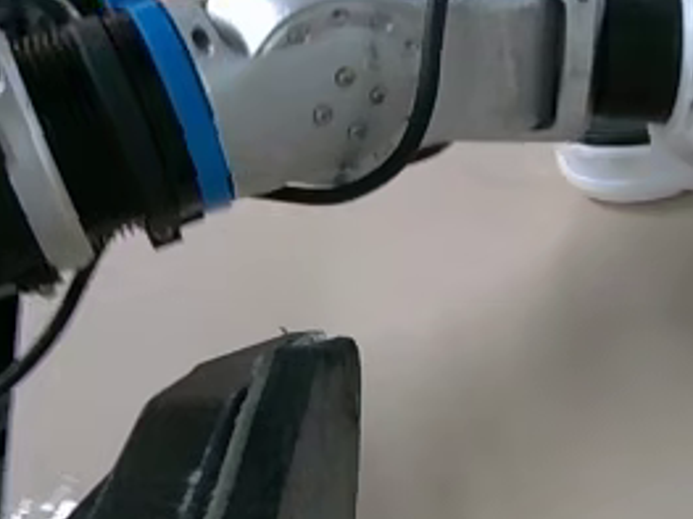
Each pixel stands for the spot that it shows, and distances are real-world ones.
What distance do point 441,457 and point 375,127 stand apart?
0.103 m

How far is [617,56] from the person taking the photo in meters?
0.314

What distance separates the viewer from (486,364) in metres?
0.351

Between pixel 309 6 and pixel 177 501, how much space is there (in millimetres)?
236

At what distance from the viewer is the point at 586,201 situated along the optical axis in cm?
41.2

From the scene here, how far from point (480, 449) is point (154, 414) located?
0.815 feet

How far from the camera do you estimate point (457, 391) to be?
345 mm

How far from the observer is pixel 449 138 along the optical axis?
12.90 inches

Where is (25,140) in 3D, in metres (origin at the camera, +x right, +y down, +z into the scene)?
(-0.081, -0.030, 0.283)

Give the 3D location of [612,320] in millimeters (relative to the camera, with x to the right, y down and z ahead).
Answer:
(90, 21, 344)

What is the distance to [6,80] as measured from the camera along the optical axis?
28.3 centimetres

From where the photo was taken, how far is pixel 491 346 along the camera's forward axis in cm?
35.9

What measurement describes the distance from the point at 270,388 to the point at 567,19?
0.826 ft

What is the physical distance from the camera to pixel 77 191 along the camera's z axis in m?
0.293

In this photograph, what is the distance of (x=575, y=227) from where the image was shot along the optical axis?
399mm

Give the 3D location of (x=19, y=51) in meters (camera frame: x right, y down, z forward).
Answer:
(-0.084, -0.054, 0.288)

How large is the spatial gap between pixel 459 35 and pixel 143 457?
24.8cm
